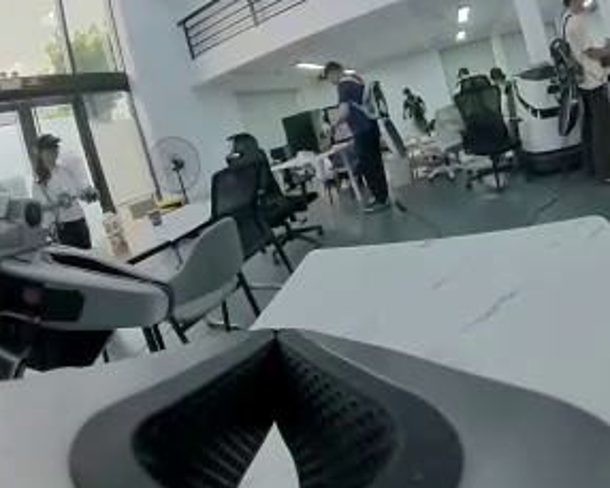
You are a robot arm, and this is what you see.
1. Nearer to camera: the surface at column 60, row 52, or the surface at column 237, row 88?
surface at column 60, row 52
2. Determine the distance from the surface at column 472, row 212 to the surface at column 237, row 88. (in m) No need to be exact. Number only.
5.4
3. What's the z-distance of the surface at column 472, row 212 from the camera, in m? No need to be exact. Number only.
2.7
4. Tell me the distance from the viewpoint to the surface at column 429, row 280. (in m) No need to be exact. Number only.
0.6
5. If I'm looking through this camera, how far away is the surface at column 399, row 286, in m? No need to be exact. Number only.
0.6
6. Give the 3D distance separating the surface at column 429, row 280 and the surface at column 203, row 86. (in m) No need to be exact. Number only.
6.2
